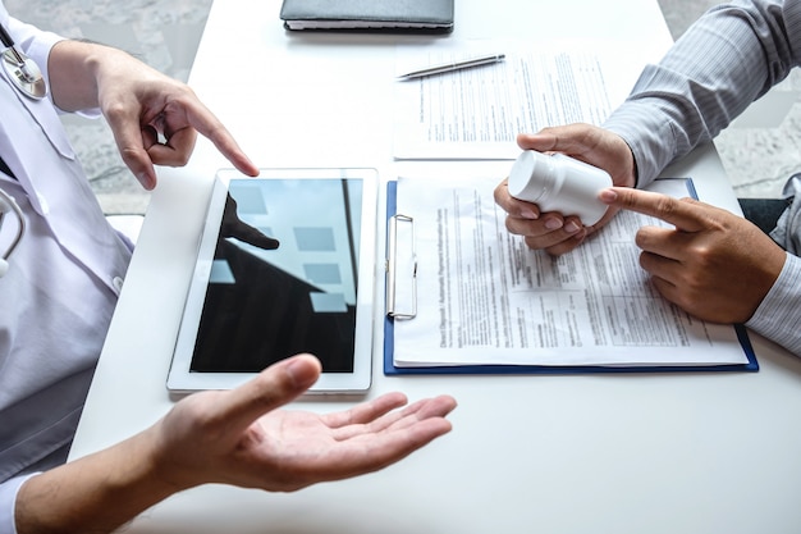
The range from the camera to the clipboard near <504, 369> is 0.700 metres.
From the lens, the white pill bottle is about 0.710 metres away.
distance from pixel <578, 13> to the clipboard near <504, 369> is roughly 0.488 metres
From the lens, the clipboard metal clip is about 0.755 metres away.
